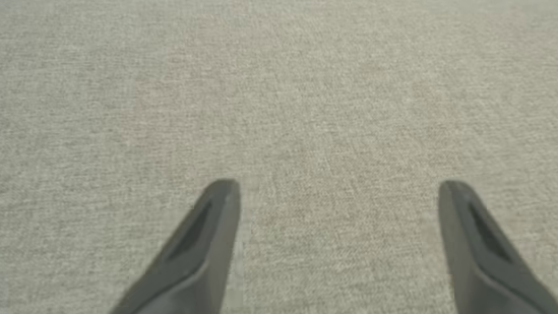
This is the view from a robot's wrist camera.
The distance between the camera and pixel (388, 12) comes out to 272 mm.
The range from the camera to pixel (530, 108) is 210 mm.
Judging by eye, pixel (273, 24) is 255 mm from the camera.
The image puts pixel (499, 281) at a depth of 79 mm.
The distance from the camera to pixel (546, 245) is 154 mm.
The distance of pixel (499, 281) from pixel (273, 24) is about 200 mm.
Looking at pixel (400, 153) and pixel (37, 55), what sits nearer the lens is pixel (400, 153).
